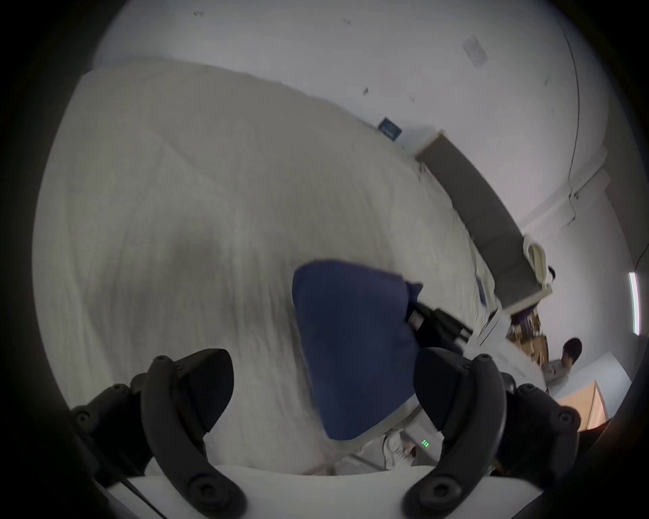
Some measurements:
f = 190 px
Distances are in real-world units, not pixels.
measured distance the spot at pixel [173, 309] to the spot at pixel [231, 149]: 24 centimeters
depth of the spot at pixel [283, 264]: 20 centimeters
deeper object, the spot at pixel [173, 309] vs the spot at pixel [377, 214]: The spot at pixel [377, 214]
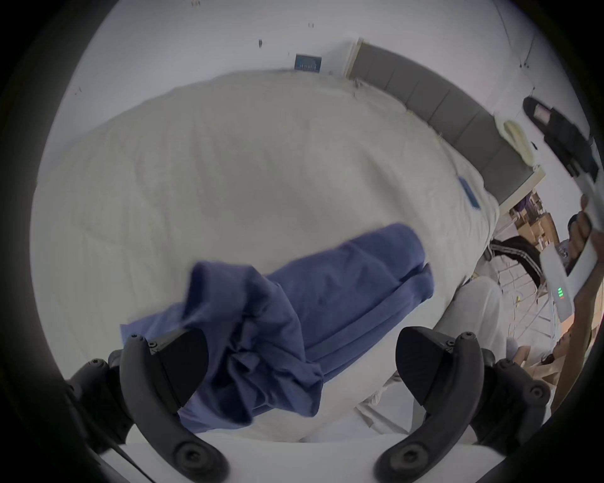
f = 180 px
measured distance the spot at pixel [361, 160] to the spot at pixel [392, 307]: 30 centimeters
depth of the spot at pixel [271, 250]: 22 centimeters
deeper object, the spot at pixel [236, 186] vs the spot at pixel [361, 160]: The spot at pixel [361, 160]
